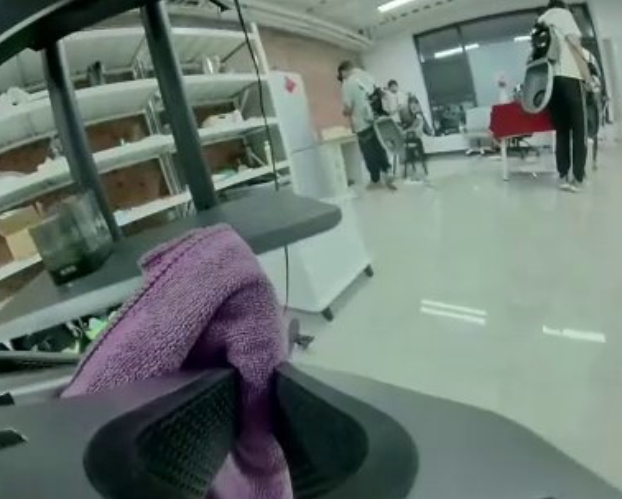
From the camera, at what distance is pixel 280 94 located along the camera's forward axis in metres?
2.241

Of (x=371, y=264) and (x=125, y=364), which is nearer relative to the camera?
(x=125, y=364)

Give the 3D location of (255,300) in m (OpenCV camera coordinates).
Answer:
(-0.022, 0.021, 0.098)

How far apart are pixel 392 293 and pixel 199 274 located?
1.141 metres

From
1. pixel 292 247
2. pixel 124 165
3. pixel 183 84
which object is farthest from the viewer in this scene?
pixel 124 165

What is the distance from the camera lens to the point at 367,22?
3.904m

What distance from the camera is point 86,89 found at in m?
0.955

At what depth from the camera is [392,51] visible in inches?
176.61

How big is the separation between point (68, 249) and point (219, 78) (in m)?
2.074

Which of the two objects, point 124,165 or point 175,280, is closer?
point 175,280

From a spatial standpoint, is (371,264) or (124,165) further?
(124,165)

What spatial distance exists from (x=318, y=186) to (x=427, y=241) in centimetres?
159.2

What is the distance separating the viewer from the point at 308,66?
3509mm

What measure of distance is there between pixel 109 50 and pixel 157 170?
1.114m

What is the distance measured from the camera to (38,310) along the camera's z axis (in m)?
0.163

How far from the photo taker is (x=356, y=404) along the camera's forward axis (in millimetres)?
72

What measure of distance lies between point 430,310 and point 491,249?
0.648 m

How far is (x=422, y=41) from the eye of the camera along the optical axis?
415.6cm

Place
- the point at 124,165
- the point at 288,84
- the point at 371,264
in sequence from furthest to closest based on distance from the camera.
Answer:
the point at 288,84 > the point at 124,165 > the point at 371,264

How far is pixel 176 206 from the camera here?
83.16 inches

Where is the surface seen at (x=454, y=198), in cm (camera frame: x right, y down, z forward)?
(136.3, -46.0, 223.1)

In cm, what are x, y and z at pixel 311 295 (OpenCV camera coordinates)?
(0.5, 18.3, 99.0)

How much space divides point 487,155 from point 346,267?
4514 millimetres
